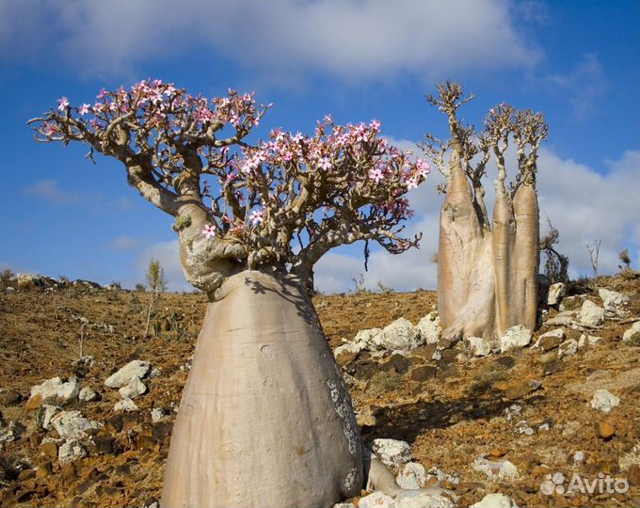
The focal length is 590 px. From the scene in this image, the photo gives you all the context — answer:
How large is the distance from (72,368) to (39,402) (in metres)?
2.08

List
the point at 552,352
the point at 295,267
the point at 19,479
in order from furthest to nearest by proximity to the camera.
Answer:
the point at 552,352 → the point at 19,479 → the point at 295,267

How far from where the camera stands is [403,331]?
34.9 feet

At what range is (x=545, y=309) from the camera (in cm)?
1123

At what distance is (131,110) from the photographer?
14.8ft

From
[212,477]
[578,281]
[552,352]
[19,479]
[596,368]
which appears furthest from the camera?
[578,281]

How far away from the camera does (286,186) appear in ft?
15.6

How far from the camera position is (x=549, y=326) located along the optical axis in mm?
10375

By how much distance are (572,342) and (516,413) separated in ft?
11.1

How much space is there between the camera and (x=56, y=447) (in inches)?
276

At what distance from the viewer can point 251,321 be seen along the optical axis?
4.31 m

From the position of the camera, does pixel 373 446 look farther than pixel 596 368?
No

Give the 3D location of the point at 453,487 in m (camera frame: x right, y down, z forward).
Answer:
(0.99, 1.74, 4.40)

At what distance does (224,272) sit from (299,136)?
1178 mm

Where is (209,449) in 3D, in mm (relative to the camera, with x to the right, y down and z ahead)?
(-771, 1362, 4133)

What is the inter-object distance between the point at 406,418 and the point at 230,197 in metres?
3.33

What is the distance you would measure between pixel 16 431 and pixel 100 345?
5.72 m

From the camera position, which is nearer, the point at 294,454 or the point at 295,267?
the point at 294,454

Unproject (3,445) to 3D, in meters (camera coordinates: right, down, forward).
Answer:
(-4.01, 2.43, 7.51)

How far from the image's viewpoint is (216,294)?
15.0ft

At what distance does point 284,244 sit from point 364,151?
3.14 feet

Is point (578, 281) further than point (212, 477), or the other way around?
point (578, 281)

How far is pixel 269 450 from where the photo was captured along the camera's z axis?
4055 millimetres
